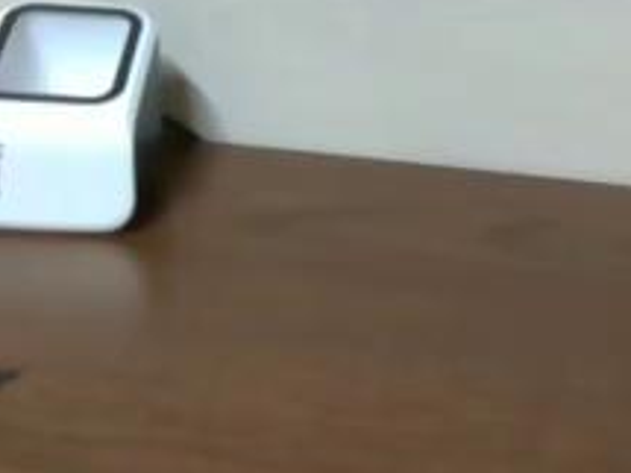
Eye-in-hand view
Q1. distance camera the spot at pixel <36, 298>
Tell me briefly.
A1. 0.47 meters.

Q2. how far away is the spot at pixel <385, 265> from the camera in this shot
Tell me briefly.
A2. Looks like 0.50 meters.

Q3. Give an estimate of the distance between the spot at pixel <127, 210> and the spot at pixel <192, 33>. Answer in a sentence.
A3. The distance is about 0.15 meters.

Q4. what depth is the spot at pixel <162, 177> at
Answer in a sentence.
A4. The depth is 0.59 meters.

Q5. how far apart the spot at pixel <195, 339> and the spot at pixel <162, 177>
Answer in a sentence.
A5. It comes to 0.17 meters.

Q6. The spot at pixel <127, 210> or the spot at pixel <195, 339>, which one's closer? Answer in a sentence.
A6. Pretty sure it's the spot at pixel <195, 339>.

